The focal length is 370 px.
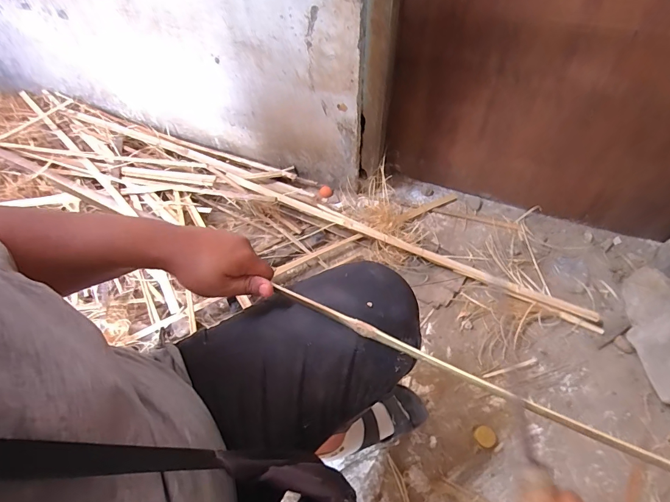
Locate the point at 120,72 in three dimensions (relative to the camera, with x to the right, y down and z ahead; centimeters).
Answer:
(-67.7, -56.2, 115.5)

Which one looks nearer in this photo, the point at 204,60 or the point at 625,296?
the point at 625,296

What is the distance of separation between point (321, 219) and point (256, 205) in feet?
0.646

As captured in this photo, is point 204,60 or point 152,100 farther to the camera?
point 152,100

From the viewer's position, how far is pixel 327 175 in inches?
43.86

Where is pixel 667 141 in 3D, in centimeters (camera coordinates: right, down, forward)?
(74.8, -24.7, 82.4)

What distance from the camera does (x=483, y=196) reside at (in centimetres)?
110.0

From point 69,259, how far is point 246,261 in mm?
172

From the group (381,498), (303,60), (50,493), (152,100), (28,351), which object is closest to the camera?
(50,493)

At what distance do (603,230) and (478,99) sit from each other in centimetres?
51.5

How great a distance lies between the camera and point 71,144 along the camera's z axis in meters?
1.210

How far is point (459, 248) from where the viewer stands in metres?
1.012

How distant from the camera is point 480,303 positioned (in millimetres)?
902

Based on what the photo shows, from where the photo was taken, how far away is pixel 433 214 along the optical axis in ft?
3.529

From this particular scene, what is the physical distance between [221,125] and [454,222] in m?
0.776

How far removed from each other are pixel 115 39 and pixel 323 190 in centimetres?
74.0

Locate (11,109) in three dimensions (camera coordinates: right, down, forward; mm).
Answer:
(-1167, -508, 1321)

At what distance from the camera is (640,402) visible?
2.534 feet

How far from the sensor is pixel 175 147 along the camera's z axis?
3.896 ft

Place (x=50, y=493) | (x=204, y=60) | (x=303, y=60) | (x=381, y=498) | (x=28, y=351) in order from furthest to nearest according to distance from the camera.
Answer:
(x=204, y=60)
(x=303, y=60)
(x=381, y=498)
(x=28, y=351)
(x=50, y=493)

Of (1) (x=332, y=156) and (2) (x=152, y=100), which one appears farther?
(2) (x=152, y=100)

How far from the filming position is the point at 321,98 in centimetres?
95.5

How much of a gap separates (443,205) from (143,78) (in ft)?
3.310
